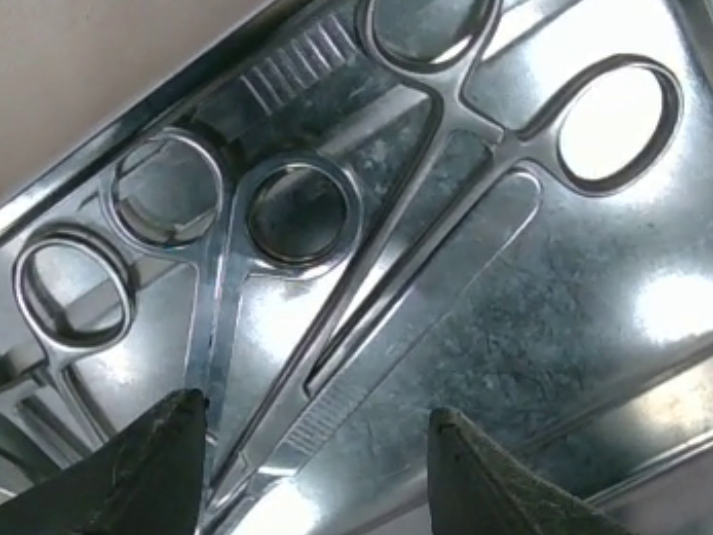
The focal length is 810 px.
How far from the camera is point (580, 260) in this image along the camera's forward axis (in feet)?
0.577

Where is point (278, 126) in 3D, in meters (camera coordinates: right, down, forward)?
(-0.016, -0.028, 0.160)

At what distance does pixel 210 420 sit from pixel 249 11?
93 millimetres

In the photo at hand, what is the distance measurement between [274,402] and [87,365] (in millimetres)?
44

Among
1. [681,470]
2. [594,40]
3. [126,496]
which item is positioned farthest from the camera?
[681,470]

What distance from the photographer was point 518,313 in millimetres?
181

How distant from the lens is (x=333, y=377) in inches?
7.28

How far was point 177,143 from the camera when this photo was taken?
6.30 inches

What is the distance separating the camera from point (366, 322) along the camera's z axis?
0.587ft

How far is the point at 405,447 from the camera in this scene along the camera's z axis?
19.5 cm

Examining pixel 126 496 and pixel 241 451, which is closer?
pixel 126 496

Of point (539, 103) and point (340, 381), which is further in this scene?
point (340, 381)

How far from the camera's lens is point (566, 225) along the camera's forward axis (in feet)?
0.564

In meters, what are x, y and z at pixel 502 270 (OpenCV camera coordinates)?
(0.031, 0.001, 0.176)

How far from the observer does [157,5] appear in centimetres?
14.9

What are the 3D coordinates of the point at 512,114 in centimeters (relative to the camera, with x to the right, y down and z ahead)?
(3.0, -3.0, 16.1)

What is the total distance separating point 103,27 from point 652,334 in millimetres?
134

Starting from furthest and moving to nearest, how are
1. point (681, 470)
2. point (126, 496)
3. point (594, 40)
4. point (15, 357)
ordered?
point (681, 470) → point (15, 357) → point (594, 40) → point (126, 496)

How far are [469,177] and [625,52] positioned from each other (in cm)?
3.7

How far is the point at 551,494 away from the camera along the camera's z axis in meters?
0.098

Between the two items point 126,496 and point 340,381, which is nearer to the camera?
point 126,496

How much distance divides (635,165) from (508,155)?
2.7 centimetres

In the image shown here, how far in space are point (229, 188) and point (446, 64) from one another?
49 mm
